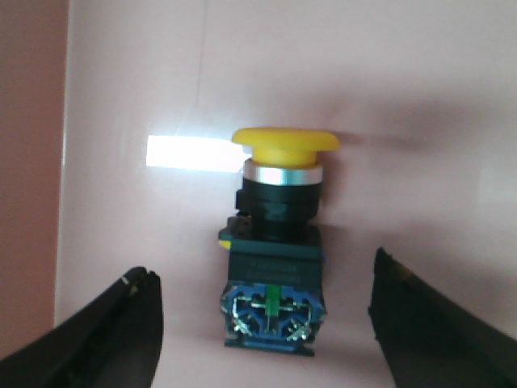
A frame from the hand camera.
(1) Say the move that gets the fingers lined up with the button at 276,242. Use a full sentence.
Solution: You point straight at the button at 276,242 after moving 0.4 cm right and 0.5 cm up.
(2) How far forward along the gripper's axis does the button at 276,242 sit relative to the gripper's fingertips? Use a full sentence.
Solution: The remaining forward travel before the fingers are even with the button at 276,242 is 2.1 cm.
